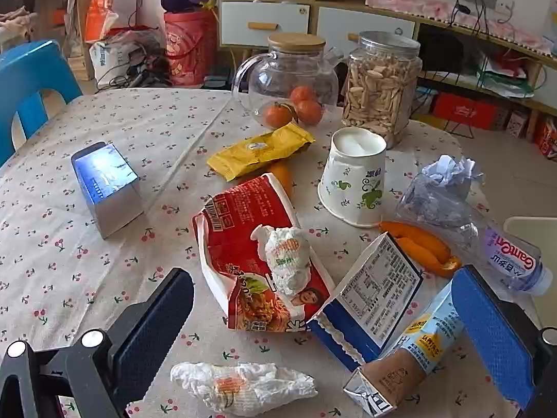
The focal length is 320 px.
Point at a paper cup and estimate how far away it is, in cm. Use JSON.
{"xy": [355, 182], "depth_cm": 29.7}
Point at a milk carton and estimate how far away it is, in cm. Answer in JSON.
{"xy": [406, 363], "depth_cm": 16.1}
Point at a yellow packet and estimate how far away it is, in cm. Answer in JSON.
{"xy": [259, 149], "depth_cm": 38.3}
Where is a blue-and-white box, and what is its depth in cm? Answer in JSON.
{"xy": [370, 301], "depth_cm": 21.9}
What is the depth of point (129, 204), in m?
0.279
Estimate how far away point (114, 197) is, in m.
0.261
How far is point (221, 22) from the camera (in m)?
1.137
